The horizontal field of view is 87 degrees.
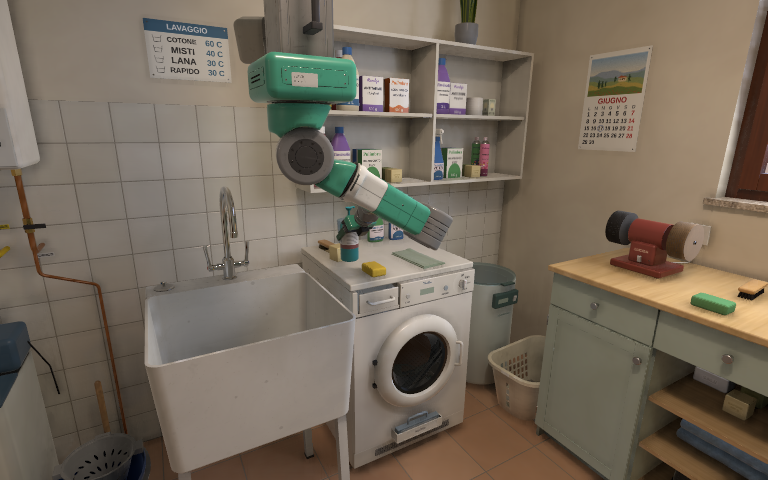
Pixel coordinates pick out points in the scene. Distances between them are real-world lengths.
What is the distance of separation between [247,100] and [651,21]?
180.4 centimetres

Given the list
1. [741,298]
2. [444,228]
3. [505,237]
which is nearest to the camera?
[444,228]

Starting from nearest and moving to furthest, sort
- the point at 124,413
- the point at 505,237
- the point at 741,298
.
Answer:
the point at 741,298 → the point at 124,413 → the point at 505,237

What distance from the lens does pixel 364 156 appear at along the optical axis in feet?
6.381

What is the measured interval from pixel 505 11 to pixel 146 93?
76.24 inches

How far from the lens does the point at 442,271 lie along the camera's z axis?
5.609 feet

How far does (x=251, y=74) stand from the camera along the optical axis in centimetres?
81.1

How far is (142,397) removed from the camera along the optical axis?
1831 millimetres

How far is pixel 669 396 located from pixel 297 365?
4.379 feet

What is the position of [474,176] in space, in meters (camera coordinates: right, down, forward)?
(0.505, -0.355, 2.260)

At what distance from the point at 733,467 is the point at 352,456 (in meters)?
1.372

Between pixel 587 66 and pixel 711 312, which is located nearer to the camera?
pixel 711 312

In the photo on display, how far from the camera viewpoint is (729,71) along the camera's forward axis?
1564 mm

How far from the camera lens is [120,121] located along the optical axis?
155.5cm

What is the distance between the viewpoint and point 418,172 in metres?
2.149

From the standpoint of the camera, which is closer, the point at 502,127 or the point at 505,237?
the point at 502,127

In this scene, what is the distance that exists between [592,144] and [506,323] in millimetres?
1041

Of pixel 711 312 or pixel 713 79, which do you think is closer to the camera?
pixel 711 312

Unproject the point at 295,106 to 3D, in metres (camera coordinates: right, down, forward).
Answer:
(-0.170, -0.256, 0.777)

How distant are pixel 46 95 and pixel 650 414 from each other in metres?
2.482

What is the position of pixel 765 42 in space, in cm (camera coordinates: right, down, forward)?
(143.7, -74.4, 152.4)

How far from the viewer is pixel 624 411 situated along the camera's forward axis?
1518 mm

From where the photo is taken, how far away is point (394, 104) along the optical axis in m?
1.959
